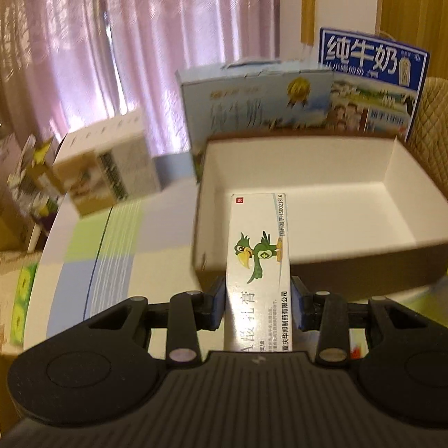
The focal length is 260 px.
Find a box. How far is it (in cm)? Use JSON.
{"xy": [258, 319], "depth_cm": 12.4}
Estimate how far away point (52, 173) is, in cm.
71.6
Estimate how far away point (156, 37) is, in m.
0.95
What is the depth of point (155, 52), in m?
1.01
